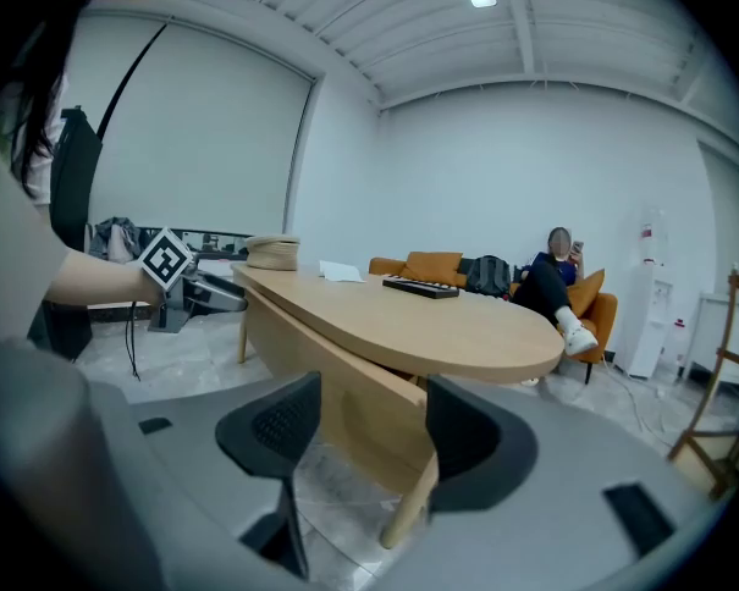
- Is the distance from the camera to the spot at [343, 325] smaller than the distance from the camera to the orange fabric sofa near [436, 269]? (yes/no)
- yes
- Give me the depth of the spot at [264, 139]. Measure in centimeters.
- about 120.7 centimeters
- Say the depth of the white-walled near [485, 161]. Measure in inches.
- about 52.7 inches
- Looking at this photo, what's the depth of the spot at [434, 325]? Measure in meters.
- about 0.186 meters
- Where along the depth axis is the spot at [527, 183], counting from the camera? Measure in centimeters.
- about 115.1 centimeters
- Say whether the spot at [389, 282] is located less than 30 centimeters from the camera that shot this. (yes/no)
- no
